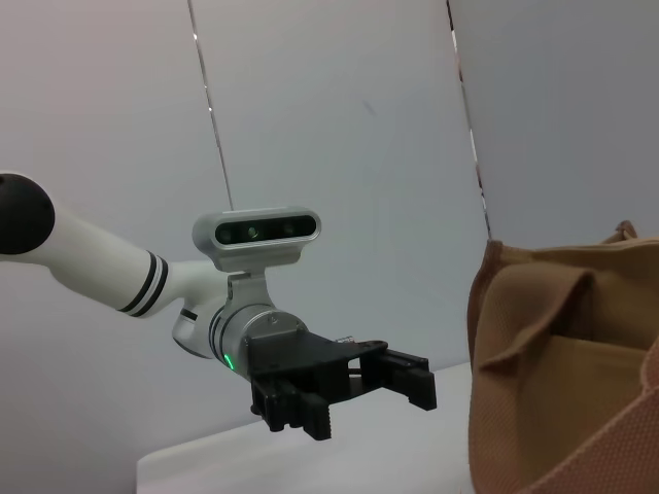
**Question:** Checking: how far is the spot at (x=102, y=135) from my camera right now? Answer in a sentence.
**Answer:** That's 33.0 inches.

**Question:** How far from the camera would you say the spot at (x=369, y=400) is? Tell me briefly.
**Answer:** Maybe 34.9 inches.

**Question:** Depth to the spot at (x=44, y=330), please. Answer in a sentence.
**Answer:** The depth is 32.0 inches.

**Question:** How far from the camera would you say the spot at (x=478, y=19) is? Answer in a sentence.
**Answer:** It's 35.8 inches away.

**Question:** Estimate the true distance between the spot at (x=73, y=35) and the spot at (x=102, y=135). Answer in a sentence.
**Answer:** I'd say 5.3 inches.

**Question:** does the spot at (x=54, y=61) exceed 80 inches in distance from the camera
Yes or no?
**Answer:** No

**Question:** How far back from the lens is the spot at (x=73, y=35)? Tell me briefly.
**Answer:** Looks like 32.7 inches.

